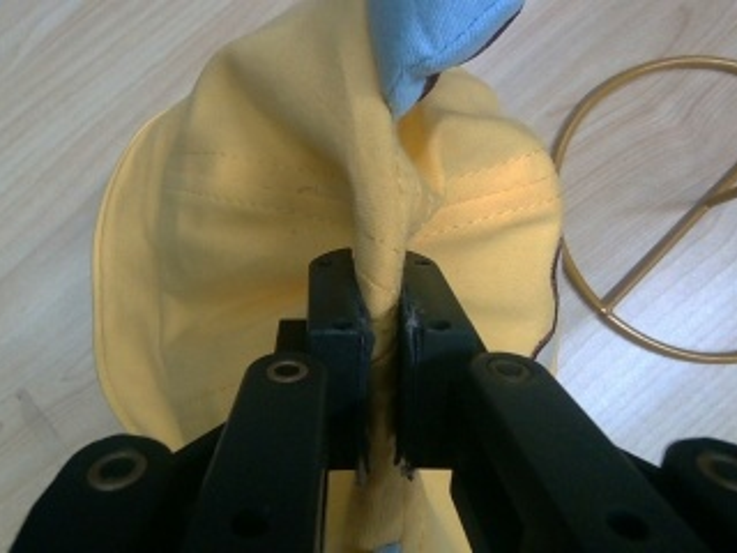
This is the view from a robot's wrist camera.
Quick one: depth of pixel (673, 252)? 27.1 centimetres
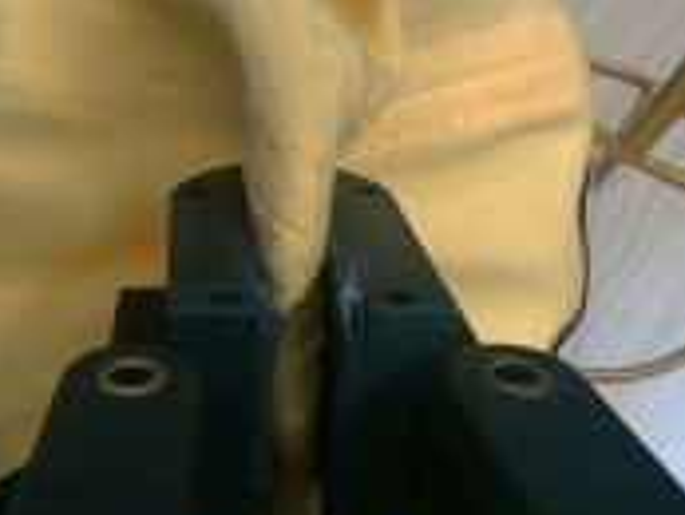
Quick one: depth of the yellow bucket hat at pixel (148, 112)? 13.2 centimetres
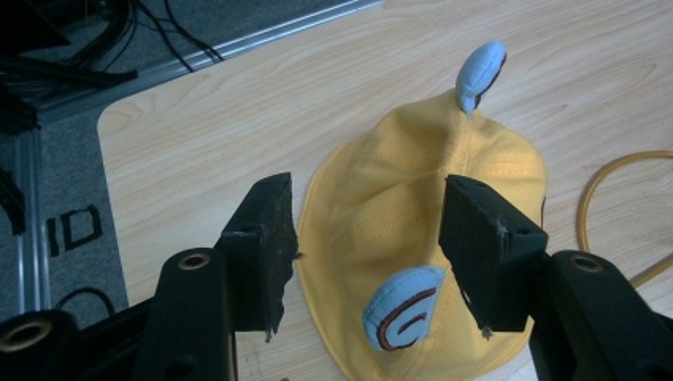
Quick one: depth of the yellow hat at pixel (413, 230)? 17.9 centimetres
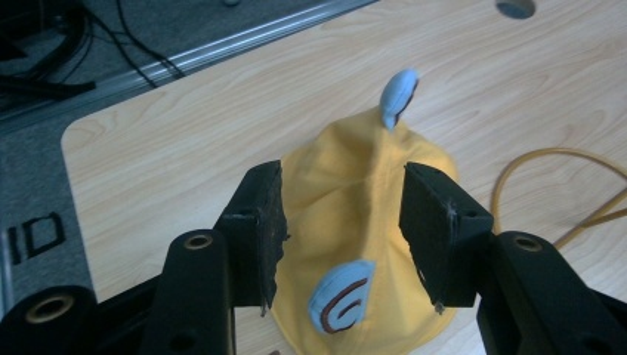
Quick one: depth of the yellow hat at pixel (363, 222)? 18.5 centimetres
